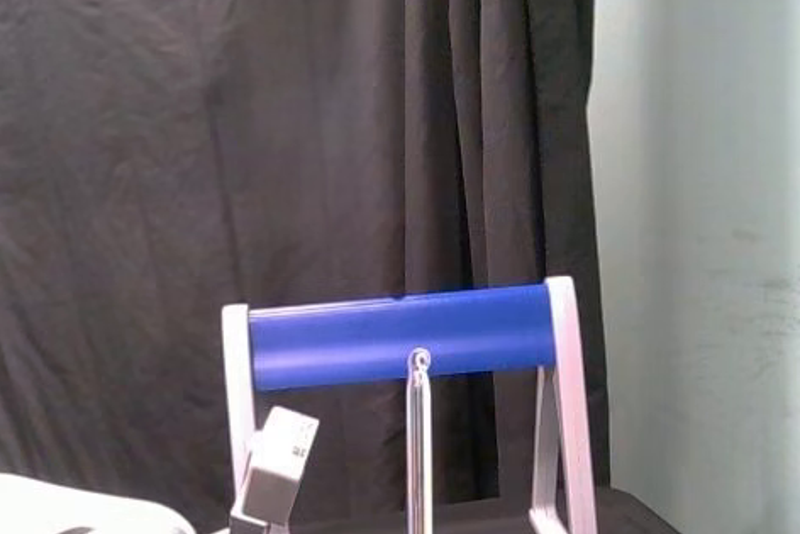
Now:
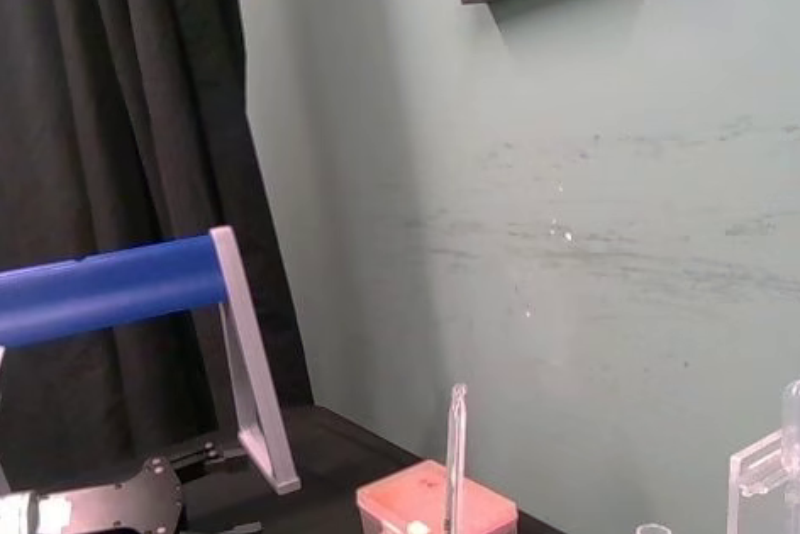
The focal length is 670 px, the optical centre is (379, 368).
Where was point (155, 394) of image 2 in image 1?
[436, 431]
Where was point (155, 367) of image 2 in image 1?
[441, 403]
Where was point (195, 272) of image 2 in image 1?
[523, 326]
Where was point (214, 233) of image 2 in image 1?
[550, 283]
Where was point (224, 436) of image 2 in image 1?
[509, 508]
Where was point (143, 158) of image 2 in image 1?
[466, 185]
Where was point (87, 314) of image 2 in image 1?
[397, 360]
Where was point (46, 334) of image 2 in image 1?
[353, 377]
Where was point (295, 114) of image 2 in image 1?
[634, 144]
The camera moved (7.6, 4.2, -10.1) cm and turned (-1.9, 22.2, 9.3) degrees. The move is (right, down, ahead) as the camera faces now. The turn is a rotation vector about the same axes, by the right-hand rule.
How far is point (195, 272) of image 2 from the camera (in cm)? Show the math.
Match in image 1: (523, 326)
Lens distortion: small
Corrected for the turn = (523, 326) rotated by (1.9, -22.2, -9.3) degrees = (251, 302)
Disparity in x = 251 - 195 = 56 px
Pixels from centre = 251 - 379 = -128 px
Depth = (focal length × move right - pixels from centre × move ahead) / disparity = (670 × 7.6 - (-128) × (-10.1)) / 56 = (5092 - 1292.8) / 56 = 3799.2 / 56 = 67.8 cm
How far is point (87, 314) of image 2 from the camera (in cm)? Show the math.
Match in image 1: (397, 360)
Lens distortion: small
Corrected for the turn = (397, 360) rotated by (1.9, -22.2, -9.3) degrees = (124, 356)
Disparity in y = 356 - 314 = 42 px
Pixels from centre = 356 - 368 = -12 px
Depth = (focal length × move down - pixels from centre × move ahead) / disparity = (670 × 4.2 - (-12) × (-10.1)) / 42 = (2814 - 121.2) / 42 = 2692.8 / 42 = 64.1 cm
